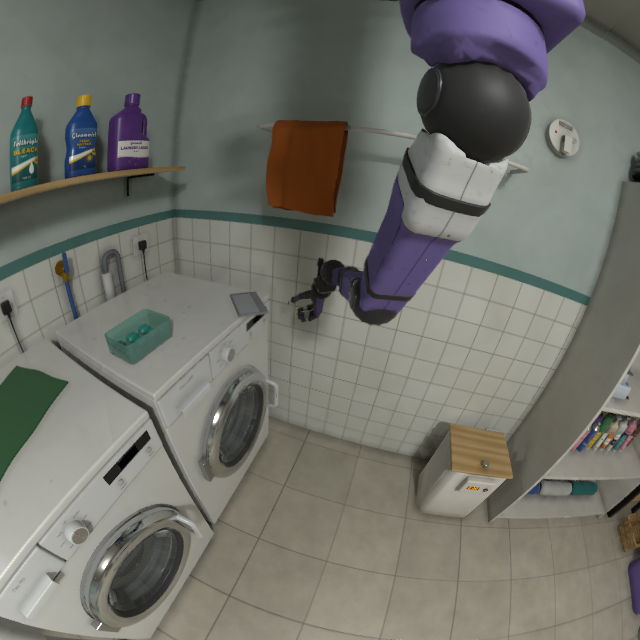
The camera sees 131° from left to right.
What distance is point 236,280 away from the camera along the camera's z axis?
1209mm

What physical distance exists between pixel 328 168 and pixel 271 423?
134.1 cm

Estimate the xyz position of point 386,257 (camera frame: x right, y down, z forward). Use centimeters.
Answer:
(8.7, -8.2, 35.4)

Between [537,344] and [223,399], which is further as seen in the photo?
[537,344]

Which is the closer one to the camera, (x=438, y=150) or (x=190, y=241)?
(x=438, y=150)

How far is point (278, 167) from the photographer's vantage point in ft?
2.491

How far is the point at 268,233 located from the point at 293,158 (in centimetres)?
38.1

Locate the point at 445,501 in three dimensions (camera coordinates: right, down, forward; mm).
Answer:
(566, 818, 989)

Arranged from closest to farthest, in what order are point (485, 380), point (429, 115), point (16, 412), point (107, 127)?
point (429, 115)
point (16, 412)
point (107, 127)
point (485, 380)

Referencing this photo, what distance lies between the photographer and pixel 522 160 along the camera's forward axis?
0.660 m

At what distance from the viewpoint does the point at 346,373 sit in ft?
4.121

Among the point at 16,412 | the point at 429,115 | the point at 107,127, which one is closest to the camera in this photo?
the point at 429,115

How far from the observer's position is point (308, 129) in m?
0.679

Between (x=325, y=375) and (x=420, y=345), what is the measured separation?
1.526 feet

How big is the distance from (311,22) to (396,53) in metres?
0.352

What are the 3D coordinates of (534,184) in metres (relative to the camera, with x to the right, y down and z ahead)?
(0.734, -0.464, 0.680)

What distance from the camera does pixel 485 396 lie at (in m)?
1.092

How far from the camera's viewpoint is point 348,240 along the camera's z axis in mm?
986

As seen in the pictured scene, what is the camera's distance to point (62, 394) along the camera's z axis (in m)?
0.450

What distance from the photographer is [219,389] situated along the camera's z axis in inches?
33.02

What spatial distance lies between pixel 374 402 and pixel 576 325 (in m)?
1.002

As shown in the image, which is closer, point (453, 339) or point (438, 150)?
point (438, 150)

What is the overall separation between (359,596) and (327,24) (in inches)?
85.94
